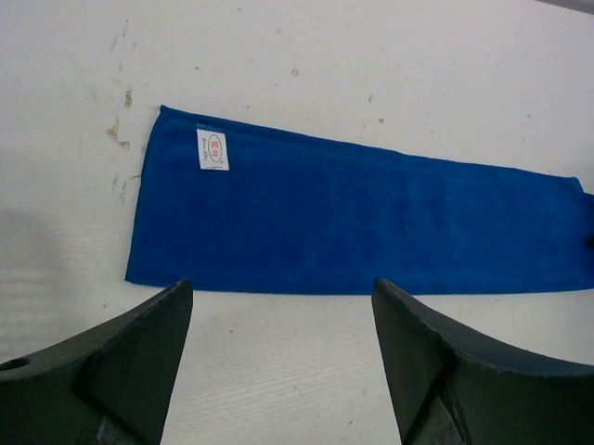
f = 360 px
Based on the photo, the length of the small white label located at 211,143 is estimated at 0.03 m.
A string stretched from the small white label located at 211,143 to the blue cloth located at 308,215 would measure 0.11 m.
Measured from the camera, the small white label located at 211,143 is 0.33 m away.
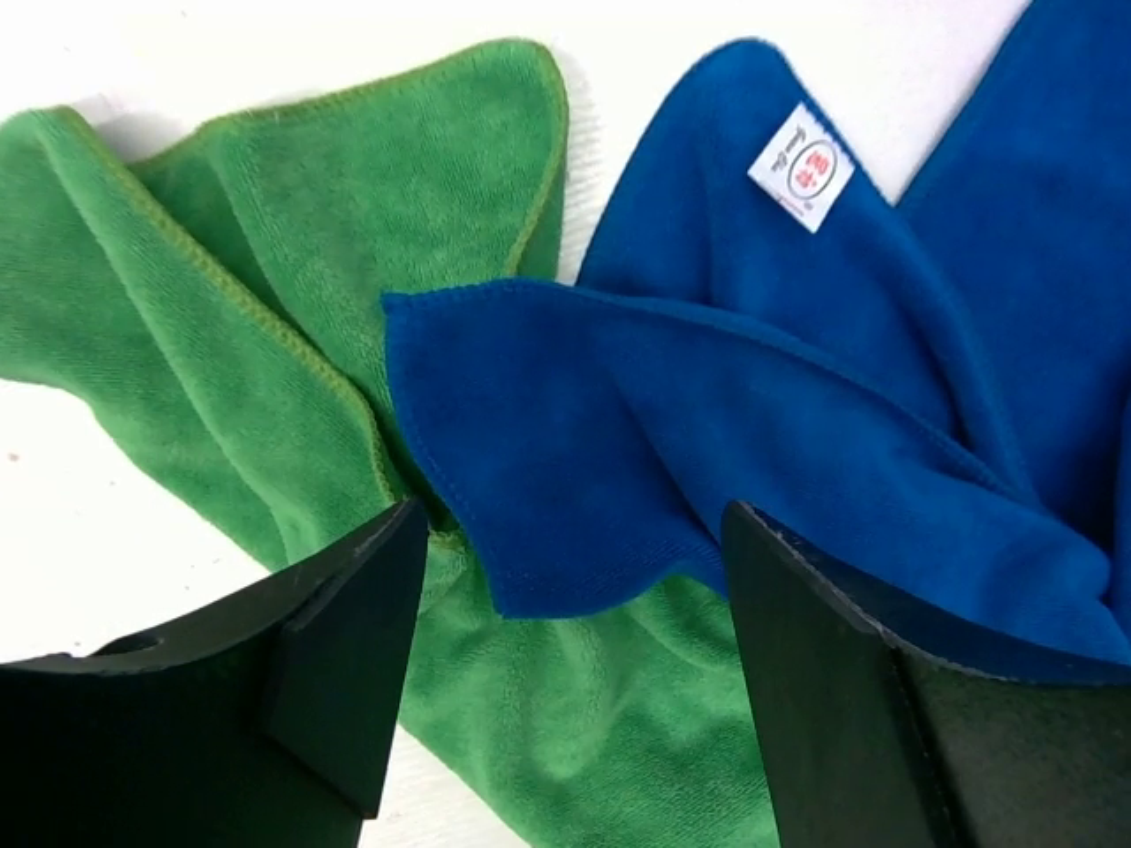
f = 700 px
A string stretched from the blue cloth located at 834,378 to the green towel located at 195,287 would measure 0.18 m.
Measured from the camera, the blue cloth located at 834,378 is 0.20 m away.
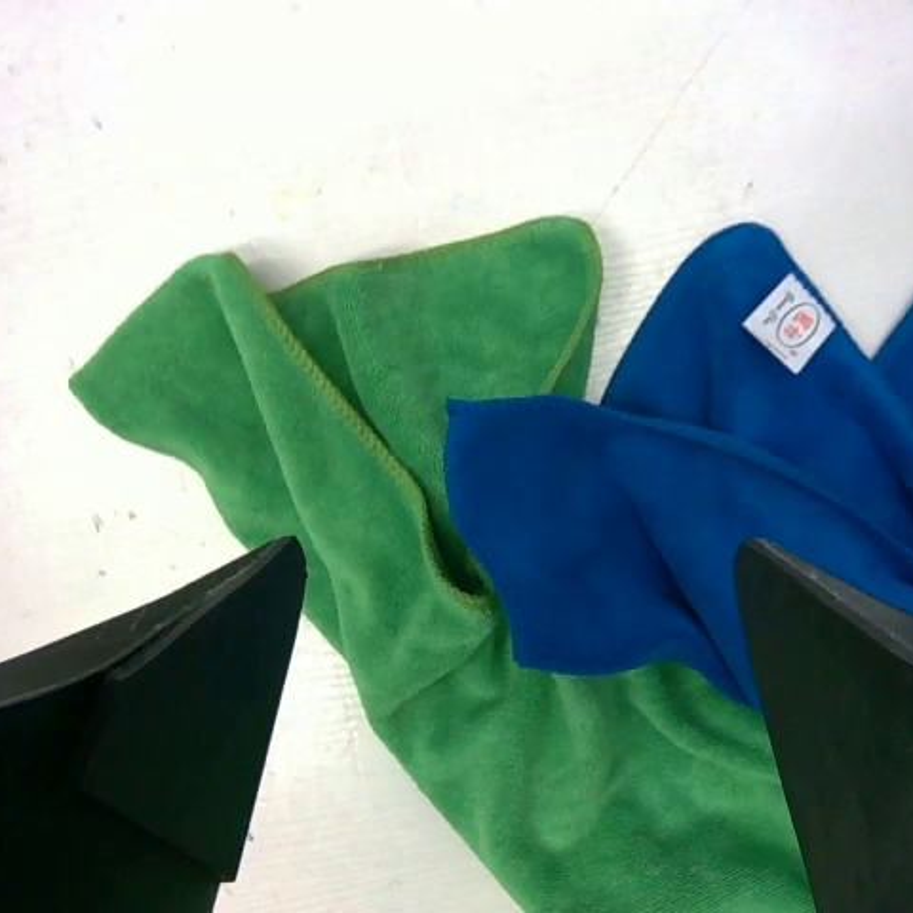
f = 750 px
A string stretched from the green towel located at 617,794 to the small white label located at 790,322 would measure 0.18 m.
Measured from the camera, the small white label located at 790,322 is 0.26 m away.
